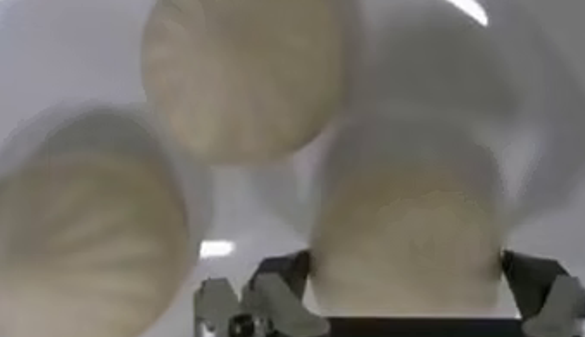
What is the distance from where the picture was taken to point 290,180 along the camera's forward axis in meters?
0.24

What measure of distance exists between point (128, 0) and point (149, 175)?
6.9 centimetres

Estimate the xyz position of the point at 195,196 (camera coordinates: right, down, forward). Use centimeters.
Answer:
(-3.9, 1.1, 24.4)

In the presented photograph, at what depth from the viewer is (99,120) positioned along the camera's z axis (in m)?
0.24

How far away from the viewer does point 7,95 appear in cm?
23.9

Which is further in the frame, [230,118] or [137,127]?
[137,127]

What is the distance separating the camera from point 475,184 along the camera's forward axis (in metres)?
0.23

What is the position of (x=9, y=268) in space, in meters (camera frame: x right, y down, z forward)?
(-0.098, 0.035, 0.219)

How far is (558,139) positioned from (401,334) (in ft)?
0.39

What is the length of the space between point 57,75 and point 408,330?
169mm

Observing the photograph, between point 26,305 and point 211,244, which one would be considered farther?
point 211,244

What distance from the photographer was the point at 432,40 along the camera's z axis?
22.2 cm

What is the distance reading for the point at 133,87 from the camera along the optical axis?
24.2 centimetres

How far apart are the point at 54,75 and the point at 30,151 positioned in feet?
0.11

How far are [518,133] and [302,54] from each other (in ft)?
0.31

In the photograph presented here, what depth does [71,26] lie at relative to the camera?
0.23 m

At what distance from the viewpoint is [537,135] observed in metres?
0.22

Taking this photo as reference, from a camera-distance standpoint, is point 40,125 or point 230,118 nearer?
point 230,118

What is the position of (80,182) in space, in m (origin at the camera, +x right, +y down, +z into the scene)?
(-0.077, 0.005, 0.225)

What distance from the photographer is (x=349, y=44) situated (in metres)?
0.23

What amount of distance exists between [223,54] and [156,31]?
29mm
